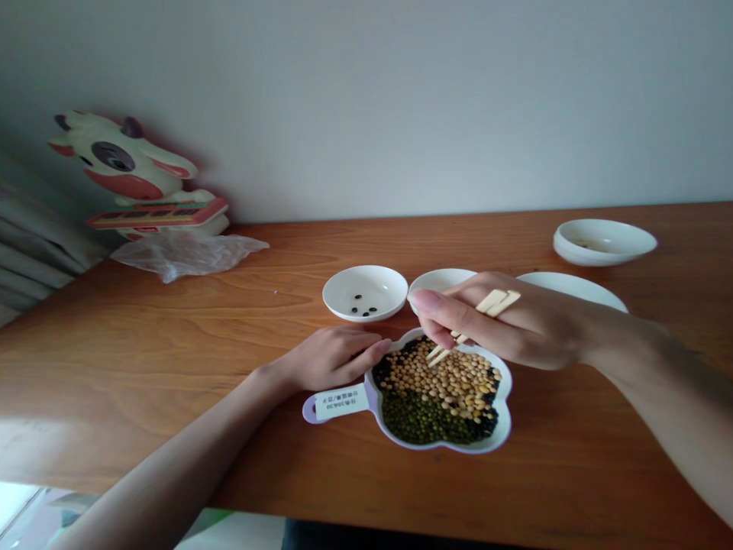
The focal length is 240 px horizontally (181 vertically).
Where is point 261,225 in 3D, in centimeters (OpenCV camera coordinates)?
(-26.8, -16.6, 61.2)

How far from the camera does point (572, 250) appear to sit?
1.177 ft

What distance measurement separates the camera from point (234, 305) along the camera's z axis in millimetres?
404

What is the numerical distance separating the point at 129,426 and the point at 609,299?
579 mm

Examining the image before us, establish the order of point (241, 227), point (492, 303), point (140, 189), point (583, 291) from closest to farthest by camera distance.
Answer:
point (492, 303) → point (583, 291) → point (140, 189) → point (241, 227)

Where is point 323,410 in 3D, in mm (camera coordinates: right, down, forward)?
(-41, 171, 224)

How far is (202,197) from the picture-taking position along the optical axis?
1.702 feet

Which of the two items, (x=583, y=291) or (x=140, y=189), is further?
(x=140, y=189)

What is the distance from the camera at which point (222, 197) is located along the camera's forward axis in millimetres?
537

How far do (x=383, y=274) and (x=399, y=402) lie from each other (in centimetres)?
19.9

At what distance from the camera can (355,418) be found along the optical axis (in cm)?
24.4

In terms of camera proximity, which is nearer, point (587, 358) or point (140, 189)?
point (587, 358)

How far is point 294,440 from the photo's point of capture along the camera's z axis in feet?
0.781

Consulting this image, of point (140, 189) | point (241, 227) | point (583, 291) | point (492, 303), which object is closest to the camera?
point (492, 303)

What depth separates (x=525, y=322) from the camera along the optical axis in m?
0.127

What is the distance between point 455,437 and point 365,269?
0.257 metres

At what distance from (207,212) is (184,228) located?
0.072 meters

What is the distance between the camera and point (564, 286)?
0.282m

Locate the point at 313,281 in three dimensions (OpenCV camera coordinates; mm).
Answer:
(-94, 15, 427)

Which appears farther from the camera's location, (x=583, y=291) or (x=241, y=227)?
(x=241, y=227)

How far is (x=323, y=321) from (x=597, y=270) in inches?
17.48

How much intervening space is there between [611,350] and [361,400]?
0.202 metres

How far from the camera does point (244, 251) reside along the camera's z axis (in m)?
0.486
